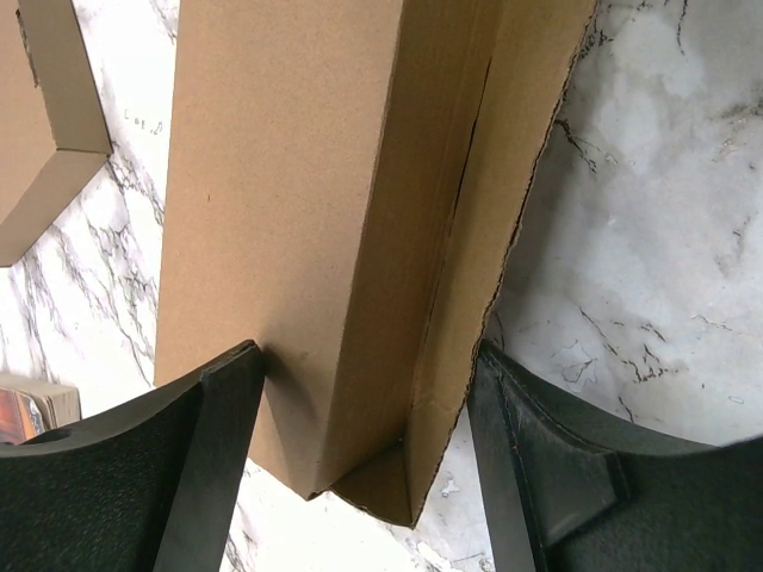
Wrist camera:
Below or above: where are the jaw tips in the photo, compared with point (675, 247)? Below.
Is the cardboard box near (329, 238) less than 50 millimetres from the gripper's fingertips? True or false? True.
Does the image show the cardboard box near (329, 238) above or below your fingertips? Above.
